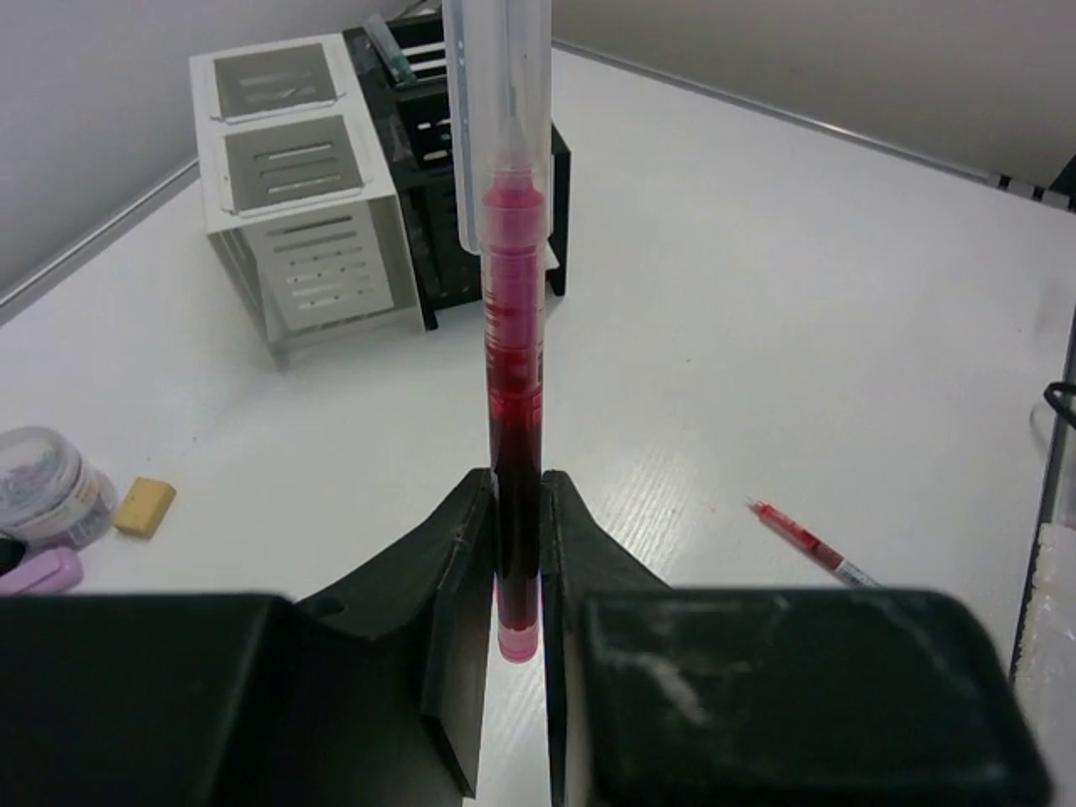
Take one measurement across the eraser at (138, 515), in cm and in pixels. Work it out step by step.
Real span ≈ 3.5 cm
Opposite edges: (128, 534), (158, 481)
Span in the image = √((158 - 128)² + (534 - 481)²) = 61 px
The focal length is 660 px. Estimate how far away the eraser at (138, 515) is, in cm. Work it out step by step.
Depth = focal length × real span / span in the image = 660 × 3.5 / 61 = 37.9 cm
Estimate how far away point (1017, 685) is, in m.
0.350
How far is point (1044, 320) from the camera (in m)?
0.492
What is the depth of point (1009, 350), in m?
0.476
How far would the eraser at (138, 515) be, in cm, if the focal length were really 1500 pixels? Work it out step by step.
Depth = focal length × real span / span in the image = 1500 × 3.5 / 61 = 86.1 cm
